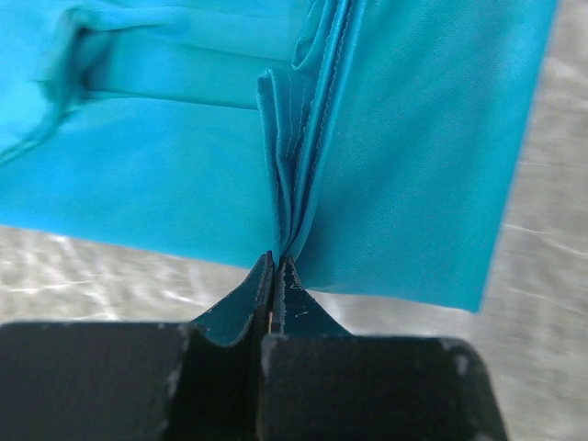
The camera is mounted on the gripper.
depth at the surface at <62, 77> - 0.197 m.
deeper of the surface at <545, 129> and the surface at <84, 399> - The surface at <545, 129>.
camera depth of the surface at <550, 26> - 0.175 m.
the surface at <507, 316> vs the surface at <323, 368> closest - The surface at <323, 368>.
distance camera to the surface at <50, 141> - 0.219 m.
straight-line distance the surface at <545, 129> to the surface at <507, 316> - 0.100 m.
